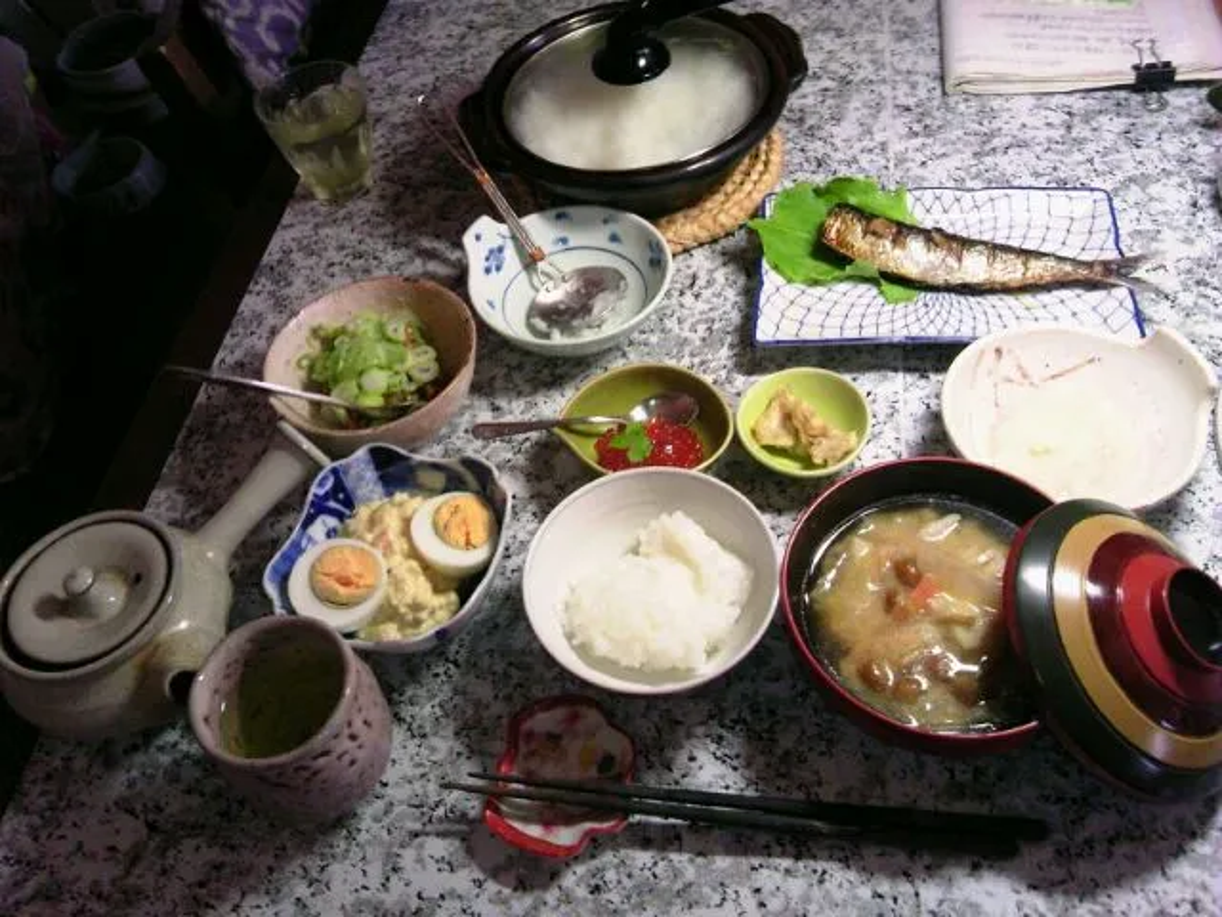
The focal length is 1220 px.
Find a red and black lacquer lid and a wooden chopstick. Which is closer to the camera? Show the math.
Red and black lacquer lid: pixel (1121, 646), depth ≈ 43.9 cm
Wooden chopstick: pixel (753, 816), depth ≈ 49.0 cm
Compare the depths: 43.9 < 49.0
Closer: red and black lacquer lid
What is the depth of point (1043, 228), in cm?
67.1
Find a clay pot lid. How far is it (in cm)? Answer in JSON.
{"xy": [629, 109], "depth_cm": 69.7}
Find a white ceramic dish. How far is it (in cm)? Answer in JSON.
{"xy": [1083, 411], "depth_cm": 59.1}
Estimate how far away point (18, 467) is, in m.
0.902
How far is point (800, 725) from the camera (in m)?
0.526
